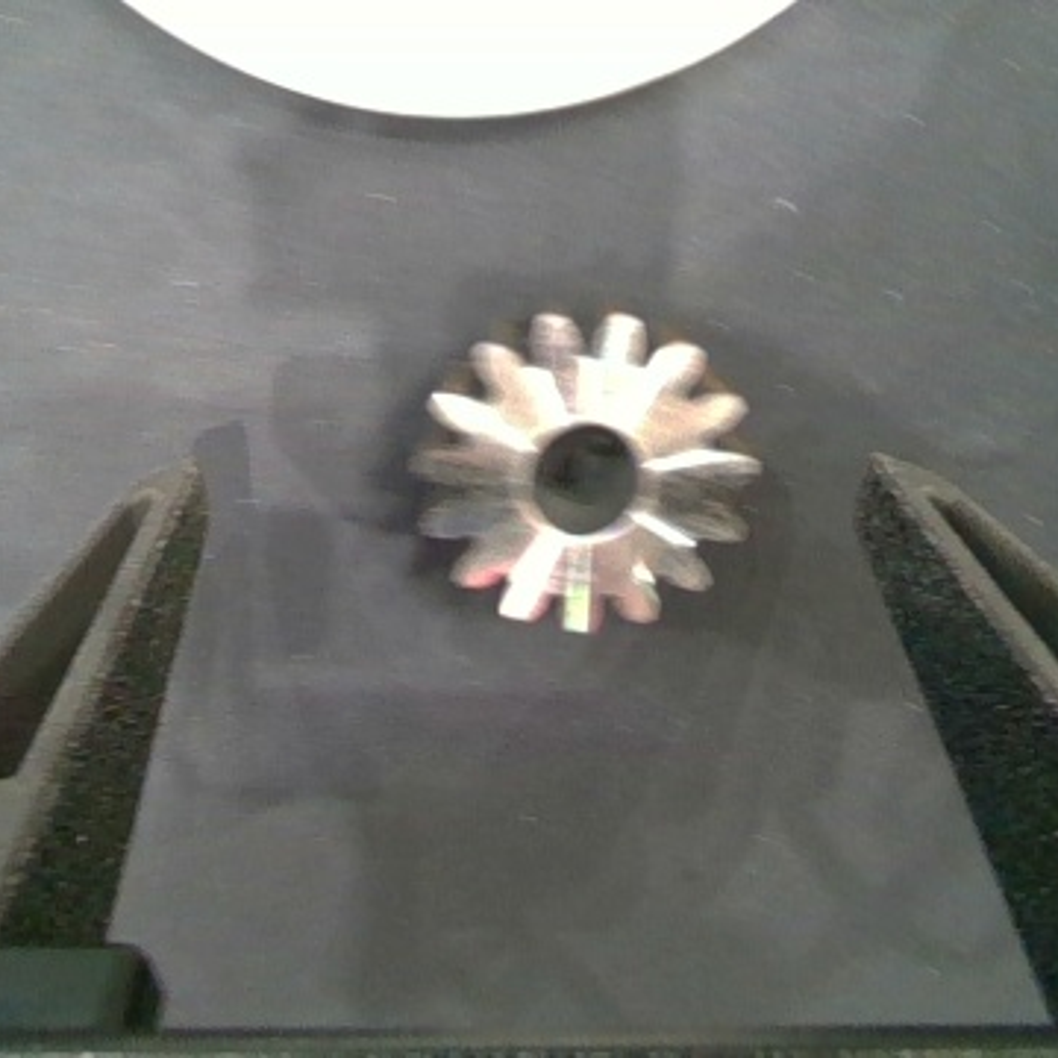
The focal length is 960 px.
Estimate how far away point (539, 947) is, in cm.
17.8
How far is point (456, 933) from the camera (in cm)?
17.8
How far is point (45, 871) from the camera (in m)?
0.07
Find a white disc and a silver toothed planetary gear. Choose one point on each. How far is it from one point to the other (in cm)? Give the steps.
White disc: pixel (395, 57), depth ≈ 12.3 cm
Silver toothed planetary gear: pixel (586, 480), depth ≈ 12.2 cm
Gap across the image ≈ 6.0 cm
Depth gap = 12.3 - 12.2 = 0.1 cm
Total distance = √(gap across the image² + depth gap²) = √(6.0² + 0.1²) = 6.0 cm
